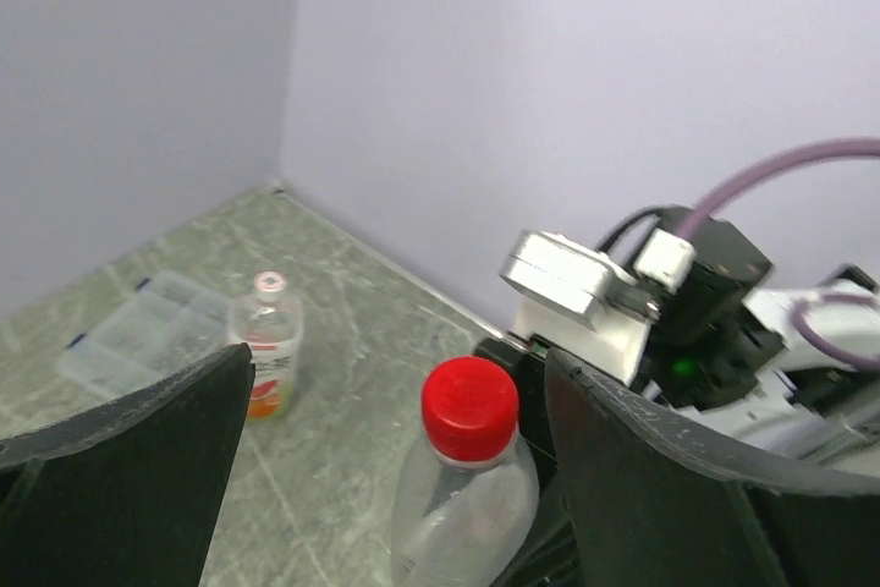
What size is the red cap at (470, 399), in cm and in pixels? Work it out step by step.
True size ≈ 3.4 cm
Edge pixels: (470, 356), (470, 461)
Size in pixels = 461 - 356 = 105 px
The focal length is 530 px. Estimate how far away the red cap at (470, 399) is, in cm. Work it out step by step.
Distance = focal length × true size / size in pixels = 530 × 3.4 / 105 = 17.2 cm
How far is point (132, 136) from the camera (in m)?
0.705
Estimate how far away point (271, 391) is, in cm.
63.9
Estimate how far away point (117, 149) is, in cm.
69.9
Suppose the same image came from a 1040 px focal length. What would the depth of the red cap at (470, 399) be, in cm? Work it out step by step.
Distance = focal length × true size / size in pixels = 1040 × 3.4 / 105 = 33.7 cm
